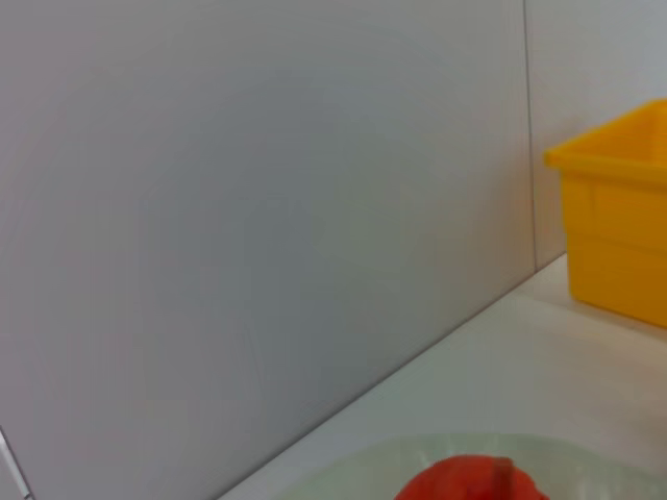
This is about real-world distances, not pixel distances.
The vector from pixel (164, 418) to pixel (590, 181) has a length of 0.30 meters.
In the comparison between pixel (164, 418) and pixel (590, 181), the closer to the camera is pixel (164, 418).
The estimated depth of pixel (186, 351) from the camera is 0.32 meters.
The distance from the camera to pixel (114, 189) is 0.28 meters.
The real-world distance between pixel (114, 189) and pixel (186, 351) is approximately 0.09 meters.
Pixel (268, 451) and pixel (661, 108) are 0.39 meters apart.
